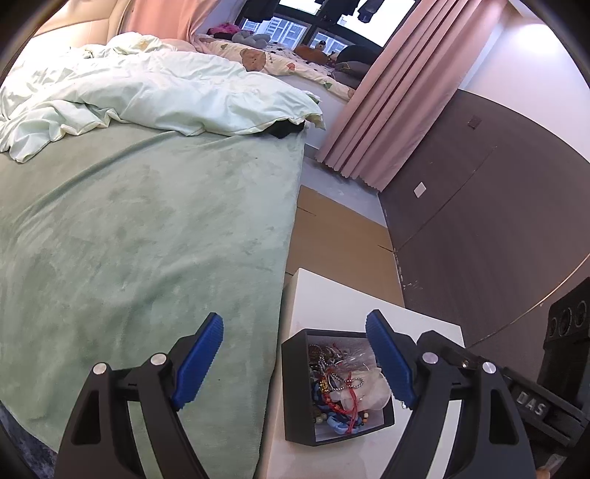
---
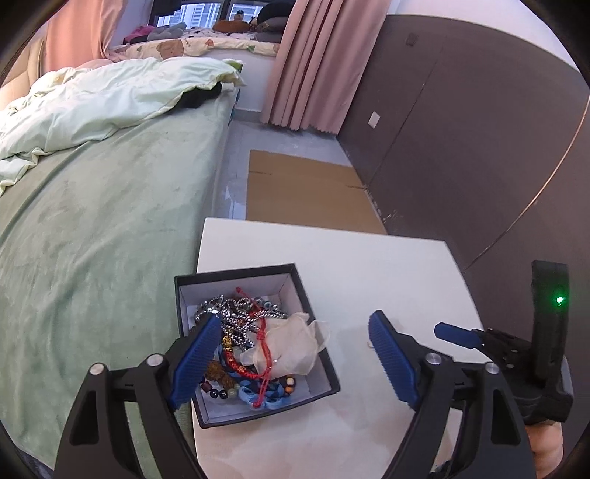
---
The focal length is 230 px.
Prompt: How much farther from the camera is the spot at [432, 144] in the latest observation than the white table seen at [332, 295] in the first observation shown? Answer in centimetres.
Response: 44.0 centimetres

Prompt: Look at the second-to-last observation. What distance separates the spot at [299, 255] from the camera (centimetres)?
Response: About 101.1 centimetres

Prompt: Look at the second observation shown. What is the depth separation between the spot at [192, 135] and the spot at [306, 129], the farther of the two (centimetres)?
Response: About 121.8 centimetres

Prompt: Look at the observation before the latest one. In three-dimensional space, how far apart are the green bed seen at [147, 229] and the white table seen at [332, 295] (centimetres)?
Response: About 28.5 centimetres

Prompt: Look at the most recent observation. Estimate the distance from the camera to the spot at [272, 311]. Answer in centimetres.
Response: About 20.3 centimetres

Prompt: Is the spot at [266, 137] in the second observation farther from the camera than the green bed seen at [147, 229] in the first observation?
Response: Yes

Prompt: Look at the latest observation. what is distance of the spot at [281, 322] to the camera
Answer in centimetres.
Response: About 18.9 centimetres

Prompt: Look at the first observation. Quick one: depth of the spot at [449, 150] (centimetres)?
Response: About 107.9 centimetres

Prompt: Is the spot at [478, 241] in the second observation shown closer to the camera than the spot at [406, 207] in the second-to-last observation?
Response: Yes

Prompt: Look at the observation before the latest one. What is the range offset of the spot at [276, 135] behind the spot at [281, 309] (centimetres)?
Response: About 31.5 centimetres

